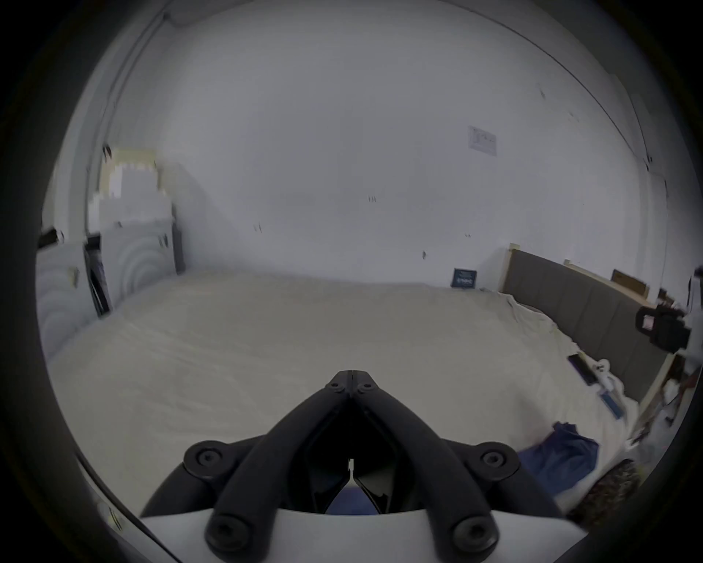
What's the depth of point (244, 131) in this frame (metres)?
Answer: 0.916 m
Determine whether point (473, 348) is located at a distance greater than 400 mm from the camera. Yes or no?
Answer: yes
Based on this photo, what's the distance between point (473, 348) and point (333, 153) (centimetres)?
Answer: 110.7 cm
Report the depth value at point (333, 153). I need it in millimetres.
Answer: 981 mm
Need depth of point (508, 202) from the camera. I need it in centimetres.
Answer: 103.6 cm
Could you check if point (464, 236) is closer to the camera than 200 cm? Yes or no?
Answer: yes
